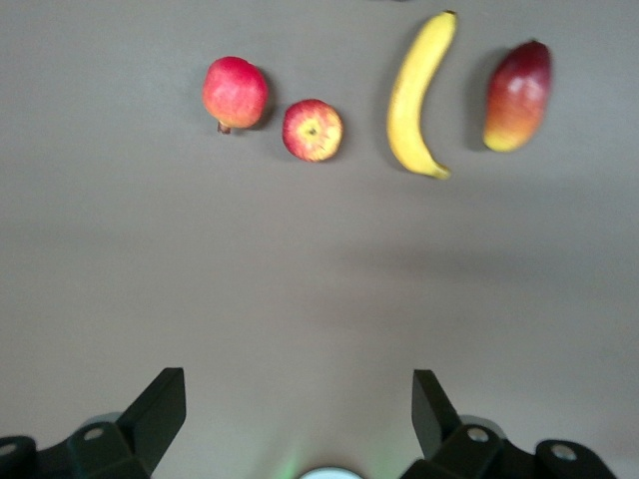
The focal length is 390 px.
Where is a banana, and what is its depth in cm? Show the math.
Pixel: (426, 52)
Edges: (417, 173), (423, 26)
Size in the image = √((423 − 417)² + (173 − 26)²) = 147 px
Actual size ≈ 16.8 cm
Depth = focal length × actual size ÷ size in the image = 390 × 16.8 ÷ 147 = 44.6 cm
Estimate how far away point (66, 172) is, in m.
0.54
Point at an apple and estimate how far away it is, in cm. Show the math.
Pixel: (312, 127)
Edges: (313, 99), (313, 161)
Size in the image = 161 − 99 = 62 px
Actual size ≈ 7.0 cm
Depth = focal length × actual size ÷ size in the image = 390 × 7.0 ÷ 62 = 44.0 cm
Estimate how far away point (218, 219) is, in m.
0.55
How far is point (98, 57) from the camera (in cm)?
49.5
